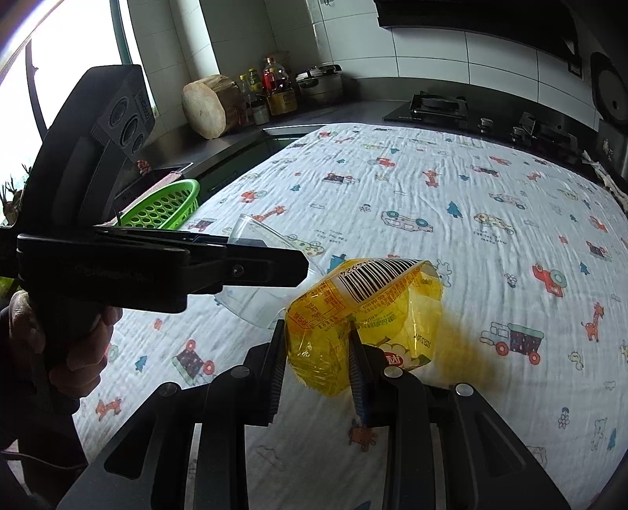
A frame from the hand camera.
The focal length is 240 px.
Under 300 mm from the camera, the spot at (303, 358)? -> yes
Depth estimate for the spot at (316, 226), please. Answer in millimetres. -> ~251 mm
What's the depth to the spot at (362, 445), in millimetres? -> ~106 mm
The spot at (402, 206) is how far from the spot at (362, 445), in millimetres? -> ~230 mm
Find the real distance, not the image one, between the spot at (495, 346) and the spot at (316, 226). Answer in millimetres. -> ~199 mm
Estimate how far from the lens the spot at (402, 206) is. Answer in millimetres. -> ~248 mm
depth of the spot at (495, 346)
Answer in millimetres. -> ~123 mm
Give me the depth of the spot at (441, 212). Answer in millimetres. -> ~228 mm
